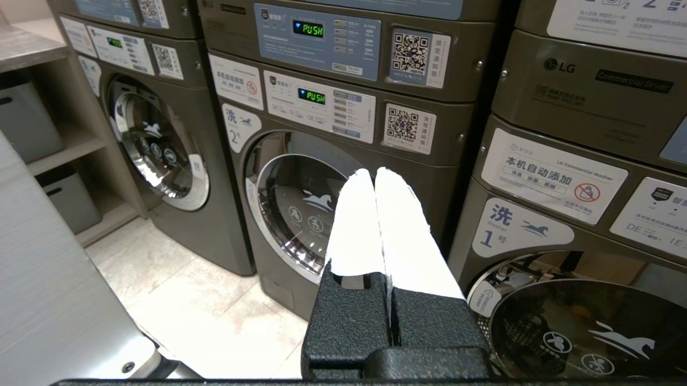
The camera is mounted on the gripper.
(1) What is the distance between the camera and point (241, 359)? Use cm. Round it.
Solution: 125 cm
(2) Can you tell me whether point (44, 135) or point (440, 240) is closer to the camera?
Solution: point (440, 240)
(3) How much distance separates the camera from point (164, 212)? Use cm. Round it.
Solution: 157 cm
(4) For this image, determine the depth of point (293, 216). Use cm. Round it.
Solution: 106 cm
(5) Camera distance of point (209, 192)? Use cm. Round it.
Solution: 126 cm
(6) Checking: how far is point (231, 143) from my camera right now? Use cm. Round it.
Solution: 102 cm
